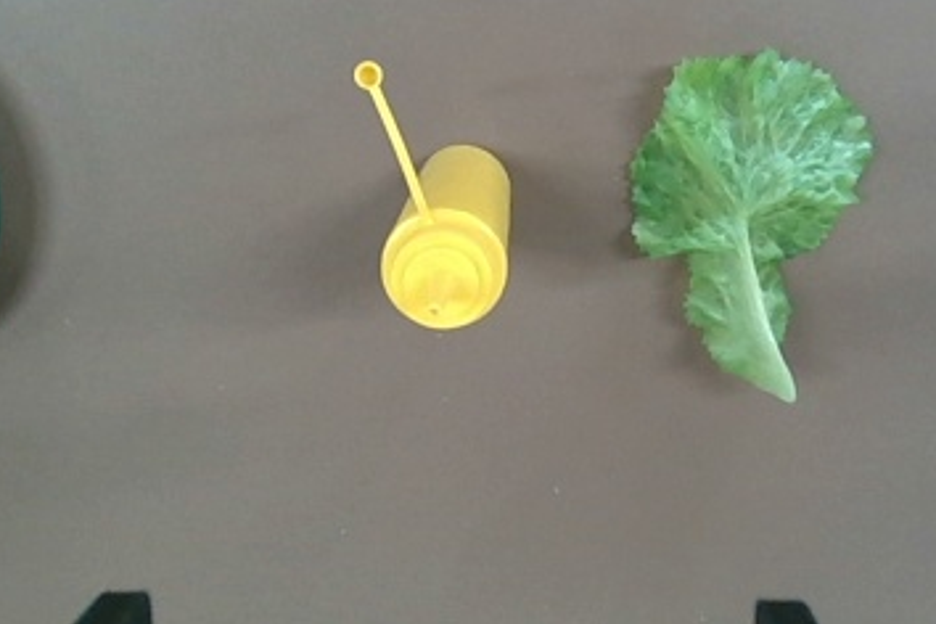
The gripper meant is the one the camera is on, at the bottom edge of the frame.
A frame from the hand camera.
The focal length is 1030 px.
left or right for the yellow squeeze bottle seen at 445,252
left

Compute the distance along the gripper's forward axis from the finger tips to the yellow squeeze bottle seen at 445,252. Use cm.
21

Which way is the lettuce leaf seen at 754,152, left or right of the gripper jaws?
right

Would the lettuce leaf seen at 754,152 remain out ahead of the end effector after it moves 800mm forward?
no

